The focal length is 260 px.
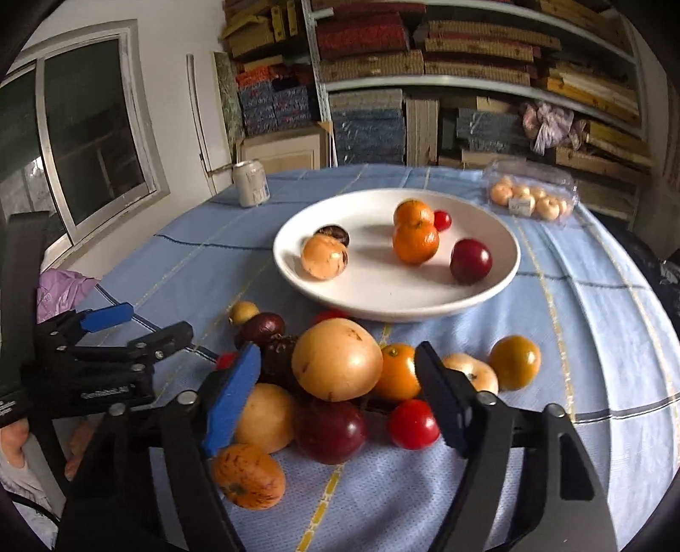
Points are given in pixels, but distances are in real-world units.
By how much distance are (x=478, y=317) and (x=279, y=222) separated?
0.321 meters

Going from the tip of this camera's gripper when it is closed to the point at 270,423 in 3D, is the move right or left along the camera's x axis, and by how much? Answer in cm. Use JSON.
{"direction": "left", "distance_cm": 3.8}

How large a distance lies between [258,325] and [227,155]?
1653mm

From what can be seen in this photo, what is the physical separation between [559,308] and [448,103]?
52.04 inches

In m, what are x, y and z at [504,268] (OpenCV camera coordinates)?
(0.151, -0.010, 0.199)

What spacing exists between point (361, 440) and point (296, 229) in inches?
9.65

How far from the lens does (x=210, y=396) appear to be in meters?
0.073

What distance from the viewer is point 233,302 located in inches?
10.19

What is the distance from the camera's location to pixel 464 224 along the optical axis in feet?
0.977

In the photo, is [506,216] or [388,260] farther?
[506,216]

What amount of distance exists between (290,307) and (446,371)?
0.580 ft

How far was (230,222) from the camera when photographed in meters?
0.445

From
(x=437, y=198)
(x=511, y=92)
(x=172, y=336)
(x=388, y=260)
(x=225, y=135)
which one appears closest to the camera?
(x=172, y=336)

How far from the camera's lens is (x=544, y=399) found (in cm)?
12.5

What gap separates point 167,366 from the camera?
19.5 cm

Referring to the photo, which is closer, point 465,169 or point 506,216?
point 506,216

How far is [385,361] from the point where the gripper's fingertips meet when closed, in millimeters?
31

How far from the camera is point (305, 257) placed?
0.234 meters

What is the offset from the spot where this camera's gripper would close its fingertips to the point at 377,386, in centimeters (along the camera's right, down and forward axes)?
(2.3, 2.5, 1.2)

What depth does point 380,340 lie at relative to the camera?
0.197 meters

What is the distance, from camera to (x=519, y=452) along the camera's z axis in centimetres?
10.3

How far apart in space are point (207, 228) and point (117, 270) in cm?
19.4

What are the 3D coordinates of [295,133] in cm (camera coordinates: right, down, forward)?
(-22.9, -82.3, 129.2)

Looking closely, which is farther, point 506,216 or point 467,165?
point 467,165

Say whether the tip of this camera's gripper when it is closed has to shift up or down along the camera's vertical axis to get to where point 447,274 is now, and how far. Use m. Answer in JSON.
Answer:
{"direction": "up", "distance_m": 0.041}

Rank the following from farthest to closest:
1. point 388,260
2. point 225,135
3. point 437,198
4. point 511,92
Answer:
point 225,135, point 511,92, point 437,198, point 388,260

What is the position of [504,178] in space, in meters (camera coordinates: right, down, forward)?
(0.301, -0.180, 0.371)
